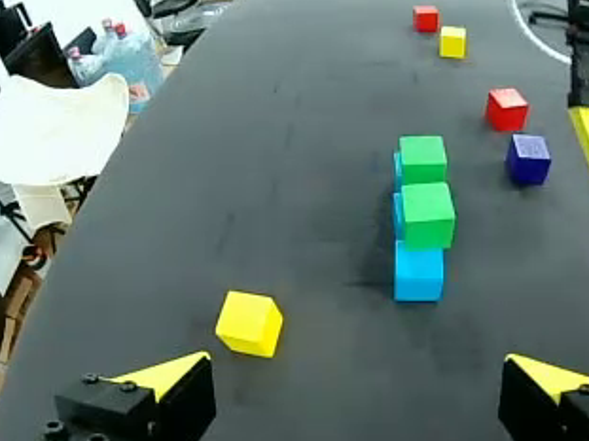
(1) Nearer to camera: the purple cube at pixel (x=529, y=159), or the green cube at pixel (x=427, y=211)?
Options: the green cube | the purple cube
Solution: the green cube
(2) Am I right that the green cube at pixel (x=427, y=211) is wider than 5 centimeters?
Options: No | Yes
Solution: No
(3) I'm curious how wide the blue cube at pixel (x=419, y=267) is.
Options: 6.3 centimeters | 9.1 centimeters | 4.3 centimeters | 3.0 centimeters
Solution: 3.0 centimeters
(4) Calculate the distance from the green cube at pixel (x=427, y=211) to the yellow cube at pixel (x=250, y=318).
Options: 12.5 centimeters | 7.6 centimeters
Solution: 12.5 centimeters
